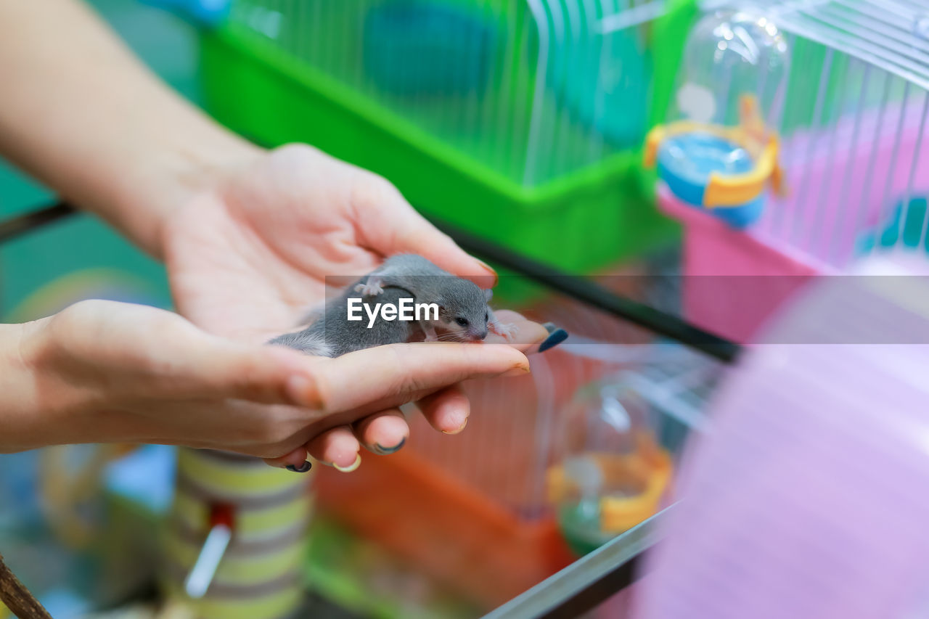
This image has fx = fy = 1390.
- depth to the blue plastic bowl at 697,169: 82 centimetres
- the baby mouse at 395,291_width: 4 centimetres
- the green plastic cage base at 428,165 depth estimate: 90 centimetres
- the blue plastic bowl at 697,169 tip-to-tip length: 7 centimetres
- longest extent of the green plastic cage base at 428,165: 33 centimetres
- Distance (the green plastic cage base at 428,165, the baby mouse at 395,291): 33 centimetres
